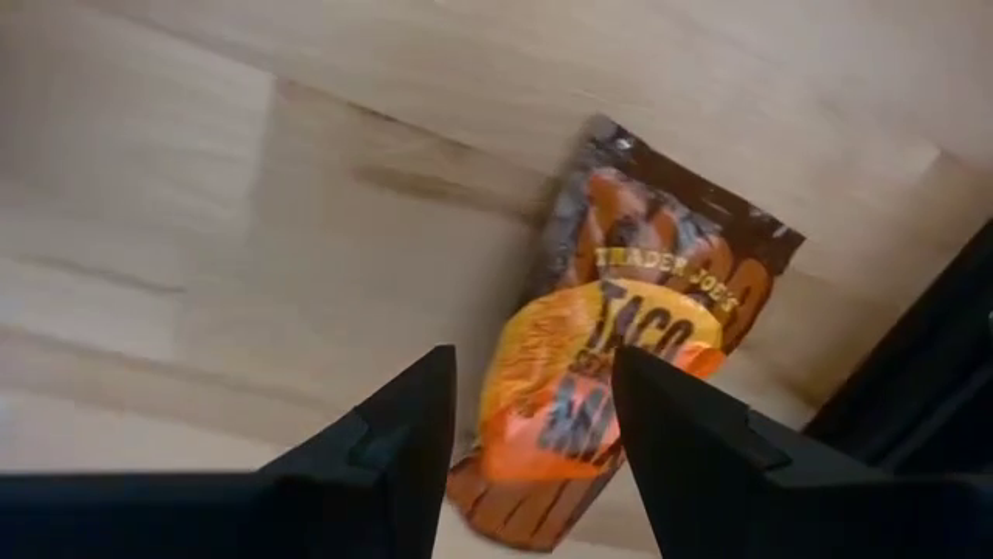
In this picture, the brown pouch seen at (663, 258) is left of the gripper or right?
right
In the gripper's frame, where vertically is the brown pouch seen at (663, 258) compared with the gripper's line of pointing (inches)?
up 0.4
